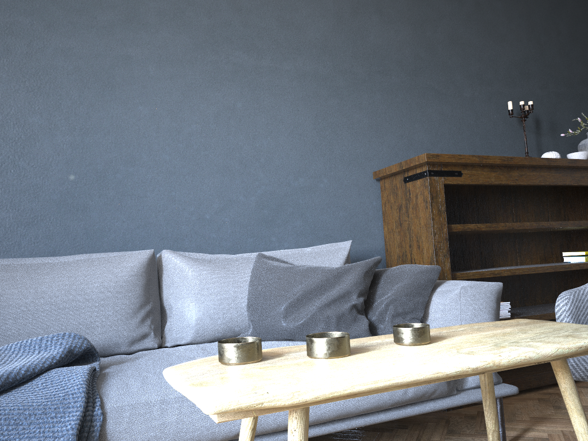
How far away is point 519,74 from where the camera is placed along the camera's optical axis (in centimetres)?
326

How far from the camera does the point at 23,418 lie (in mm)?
1189

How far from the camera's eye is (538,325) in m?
1.00

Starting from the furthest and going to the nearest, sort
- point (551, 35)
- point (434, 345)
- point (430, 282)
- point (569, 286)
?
point (551, 35) > point (569, 286) > point (430, 282) > point (434, 345)

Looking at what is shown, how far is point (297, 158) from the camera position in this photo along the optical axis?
8.47ft

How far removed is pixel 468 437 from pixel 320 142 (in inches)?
60.0

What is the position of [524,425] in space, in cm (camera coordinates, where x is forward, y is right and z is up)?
(205, 93, -79)

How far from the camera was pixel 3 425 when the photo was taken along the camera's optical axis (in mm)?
1165

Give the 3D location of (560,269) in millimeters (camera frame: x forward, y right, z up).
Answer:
(2695, 1409, -217)

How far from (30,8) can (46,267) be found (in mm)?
1147

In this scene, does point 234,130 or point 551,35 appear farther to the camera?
point 551,35

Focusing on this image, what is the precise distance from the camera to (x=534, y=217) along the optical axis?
3.14 metres

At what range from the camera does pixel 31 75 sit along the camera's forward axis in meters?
2.13

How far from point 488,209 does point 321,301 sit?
5.34ft

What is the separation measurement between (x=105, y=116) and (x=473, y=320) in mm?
1729

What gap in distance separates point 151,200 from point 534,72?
260cm

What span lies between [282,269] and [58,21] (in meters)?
1.45

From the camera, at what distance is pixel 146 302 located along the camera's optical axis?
1922mm

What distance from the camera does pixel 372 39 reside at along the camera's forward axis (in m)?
2.84

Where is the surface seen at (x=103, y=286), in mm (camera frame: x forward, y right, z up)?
(1815, -680, -207)

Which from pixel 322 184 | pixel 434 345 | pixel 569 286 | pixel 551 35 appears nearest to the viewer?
pixel 434 345

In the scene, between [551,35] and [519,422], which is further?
[551,35]

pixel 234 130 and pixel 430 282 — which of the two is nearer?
pixel 430 282
